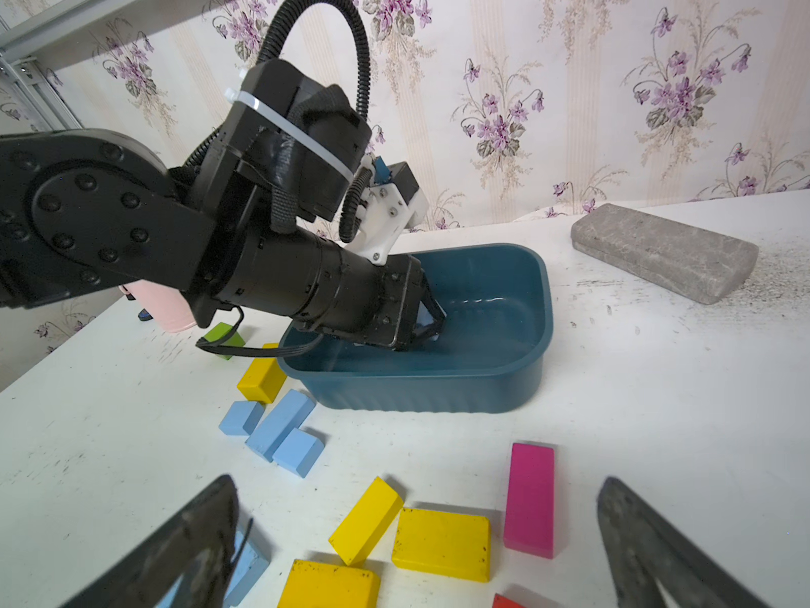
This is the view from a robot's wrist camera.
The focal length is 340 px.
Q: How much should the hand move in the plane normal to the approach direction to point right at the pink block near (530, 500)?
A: 71 millimeters right / 120 millimeters down
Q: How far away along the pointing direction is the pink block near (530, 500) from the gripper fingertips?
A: 83 millimeters
